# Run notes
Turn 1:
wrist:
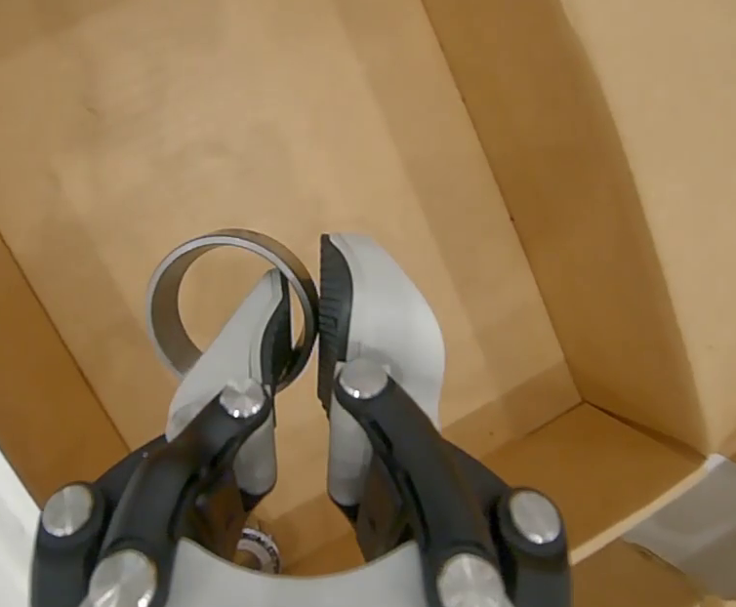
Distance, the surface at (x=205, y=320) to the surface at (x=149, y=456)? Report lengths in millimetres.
~129 millimetres

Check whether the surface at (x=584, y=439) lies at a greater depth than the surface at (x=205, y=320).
yes

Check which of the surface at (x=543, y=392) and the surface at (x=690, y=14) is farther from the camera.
the surface at (x=543, y=392)

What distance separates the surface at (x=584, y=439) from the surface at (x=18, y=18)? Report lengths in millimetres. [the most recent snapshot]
~303 millimetres

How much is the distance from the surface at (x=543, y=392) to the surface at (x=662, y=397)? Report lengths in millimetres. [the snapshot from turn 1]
~54 millimetres

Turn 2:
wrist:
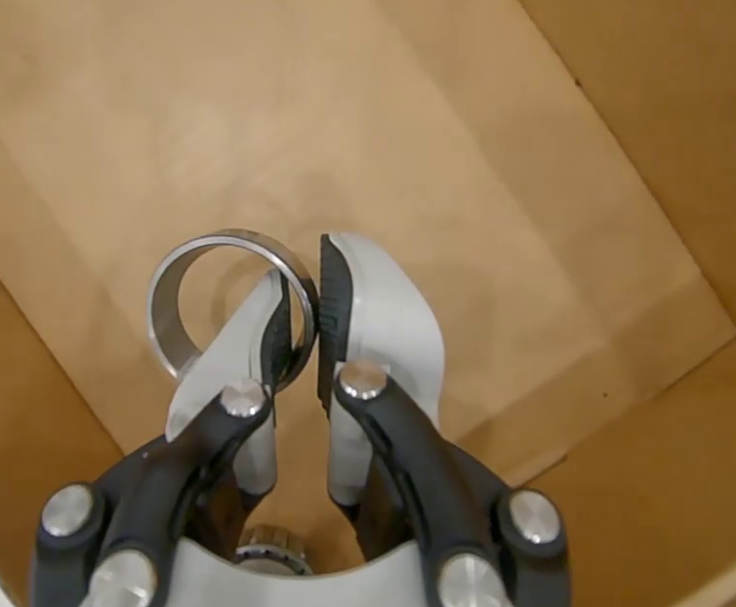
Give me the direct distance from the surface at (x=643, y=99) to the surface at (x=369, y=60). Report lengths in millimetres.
~82 millimetres

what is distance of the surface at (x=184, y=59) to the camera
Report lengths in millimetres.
~148 millimetres

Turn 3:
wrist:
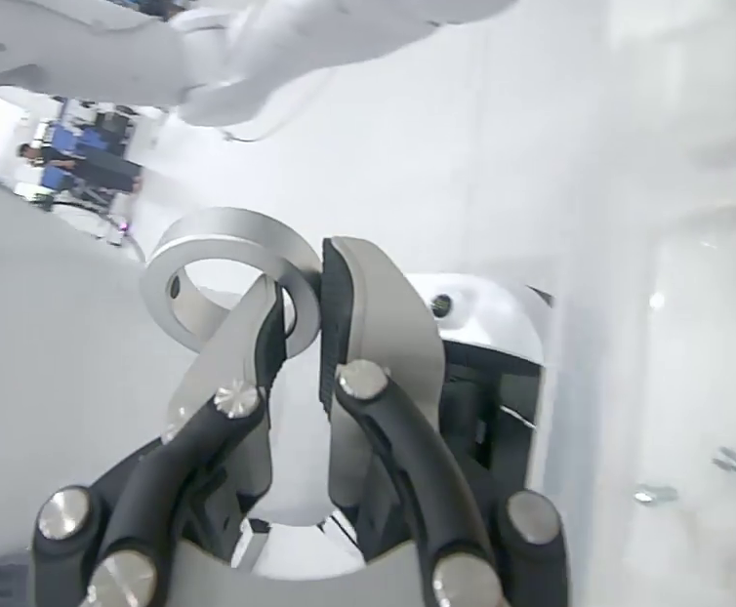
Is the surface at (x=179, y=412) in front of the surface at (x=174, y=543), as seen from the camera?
no

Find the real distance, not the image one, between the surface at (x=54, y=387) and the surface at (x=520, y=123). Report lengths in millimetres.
~1435 millimetres

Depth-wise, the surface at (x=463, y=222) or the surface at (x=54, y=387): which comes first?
the surface at (x=54, y=387)

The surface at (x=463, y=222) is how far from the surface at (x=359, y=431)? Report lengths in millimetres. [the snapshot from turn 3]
~1454 millimetres

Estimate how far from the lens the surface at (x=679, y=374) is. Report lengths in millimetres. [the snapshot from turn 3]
~329 millimetres

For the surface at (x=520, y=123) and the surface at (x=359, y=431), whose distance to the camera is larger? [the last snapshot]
the surface at (x=520, y=123)

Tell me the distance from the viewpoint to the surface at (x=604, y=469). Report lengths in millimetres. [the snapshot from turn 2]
~161 millimetres

